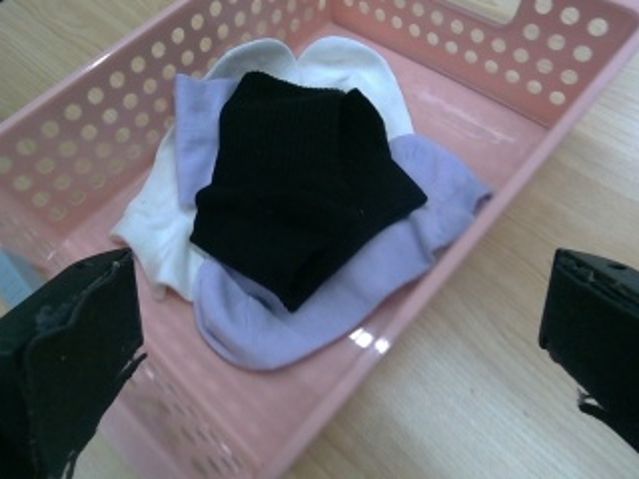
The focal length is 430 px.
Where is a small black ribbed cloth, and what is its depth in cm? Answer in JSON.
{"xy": [308, 190], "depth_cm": 23.4}
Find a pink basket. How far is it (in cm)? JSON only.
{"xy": [502, 76], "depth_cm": 27.6}
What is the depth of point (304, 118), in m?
0.256
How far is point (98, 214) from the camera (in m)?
0.281
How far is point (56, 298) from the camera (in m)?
0.069
